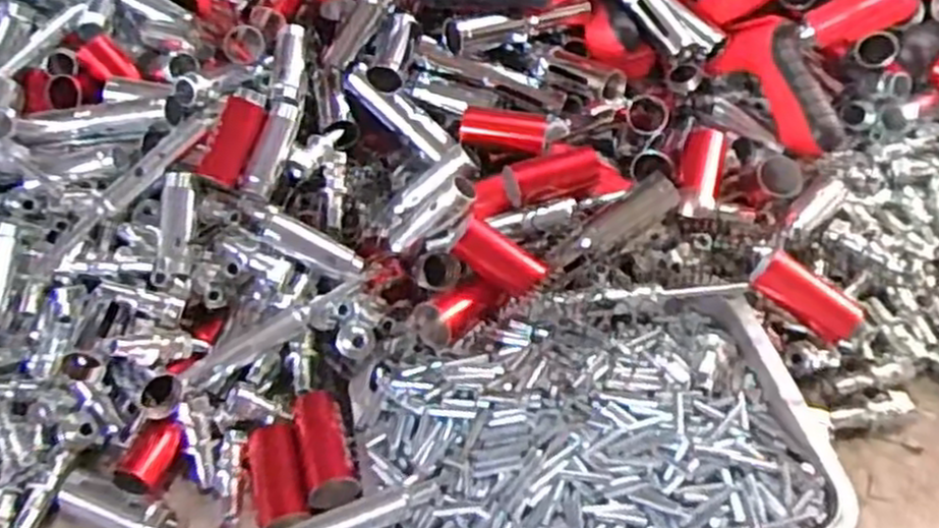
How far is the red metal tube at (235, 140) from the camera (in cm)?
55.0
